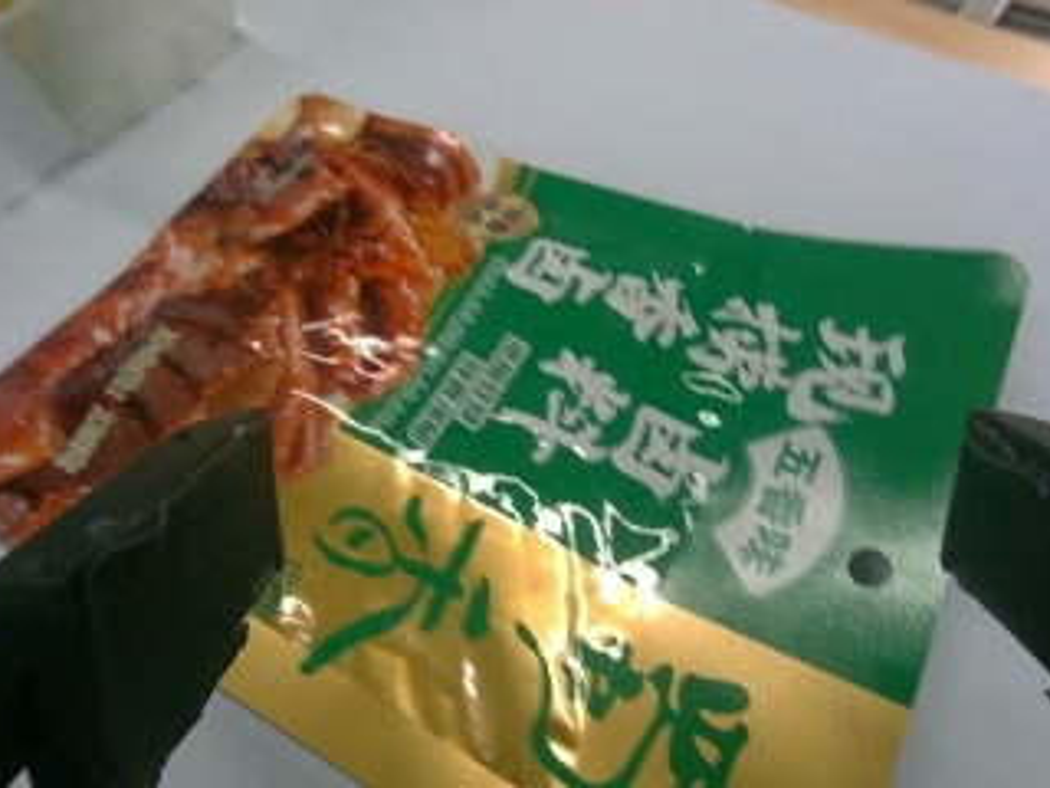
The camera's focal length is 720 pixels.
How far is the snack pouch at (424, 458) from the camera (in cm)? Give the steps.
True size: about 23.2 cm
Endpoints: (18, 363), (942, 579)
Size in pixels = sqrt((942 - 18)^2 + (579 - 363)^2) = 949 px
Depth = focal length * true size / size in pixels = 720 * 23.2 / 949 = 17.6 cm
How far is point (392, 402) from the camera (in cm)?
17.3
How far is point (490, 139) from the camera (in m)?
0.238
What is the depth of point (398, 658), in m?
0.146
